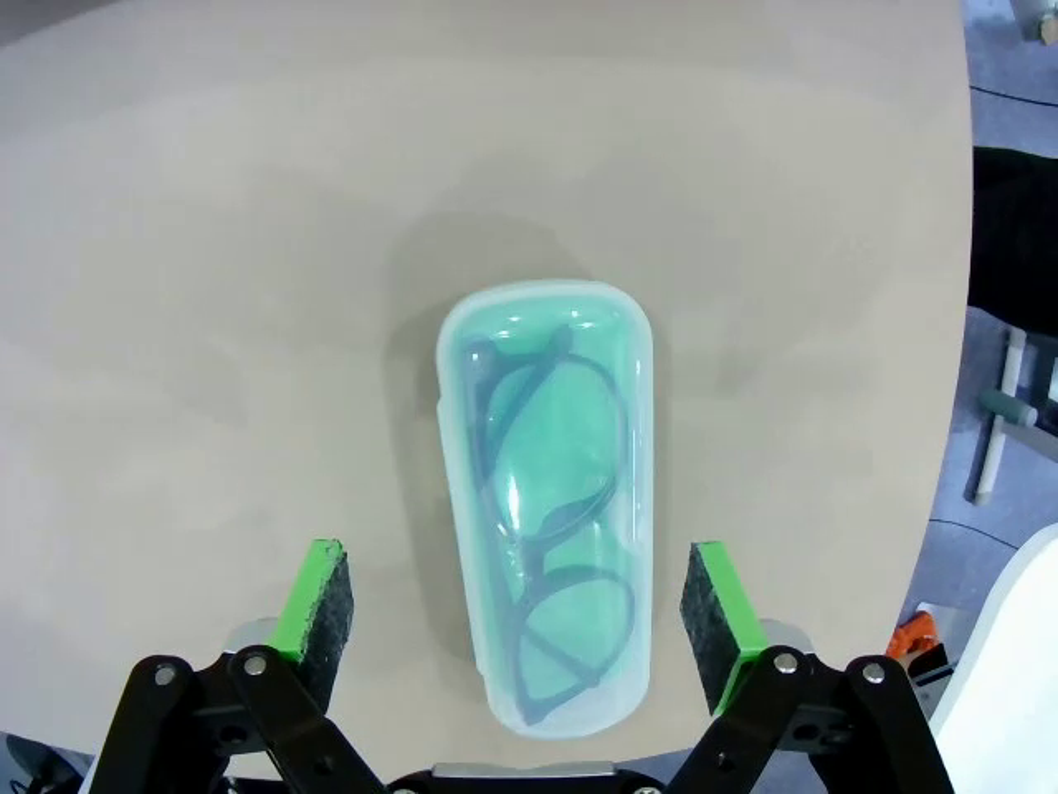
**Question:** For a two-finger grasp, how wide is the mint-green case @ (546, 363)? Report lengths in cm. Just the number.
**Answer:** 6.4

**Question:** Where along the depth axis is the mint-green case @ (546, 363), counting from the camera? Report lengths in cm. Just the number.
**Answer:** 16.9

